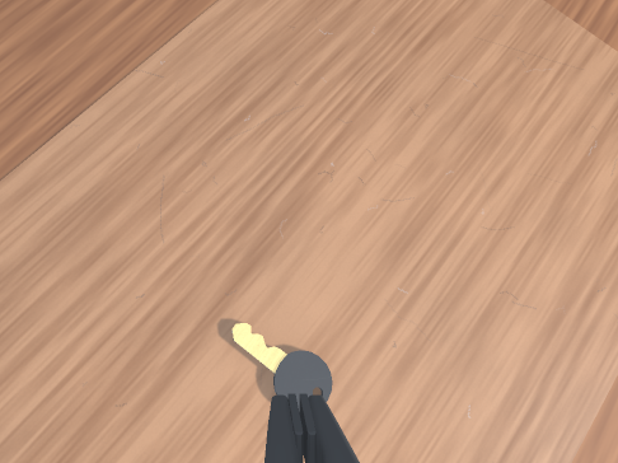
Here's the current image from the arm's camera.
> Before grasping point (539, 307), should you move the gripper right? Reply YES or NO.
YES
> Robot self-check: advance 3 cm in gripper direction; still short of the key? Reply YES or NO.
YES
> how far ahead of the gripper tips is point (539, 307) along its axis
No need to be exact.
Approx. 9 cm
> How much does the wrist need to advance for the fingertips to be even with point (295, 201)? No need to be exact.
Approx. 10 cm
